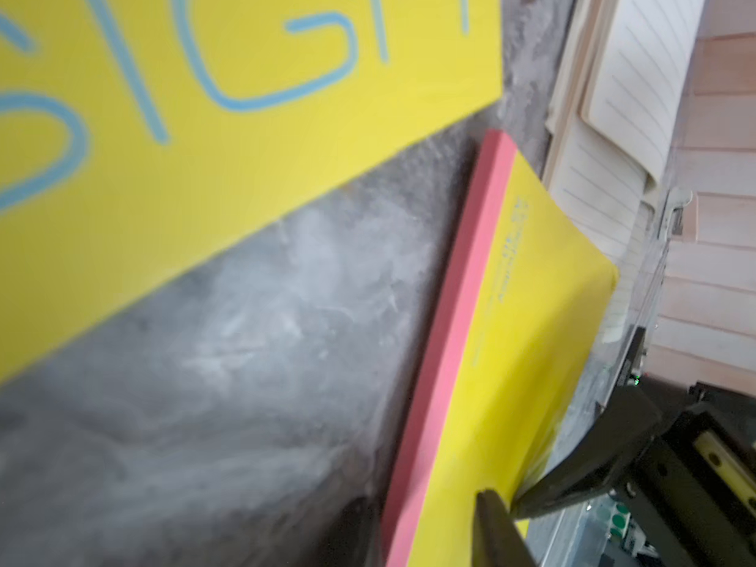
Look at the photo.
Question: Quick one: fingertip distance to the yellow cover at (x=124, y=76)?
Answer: 0.093 m.

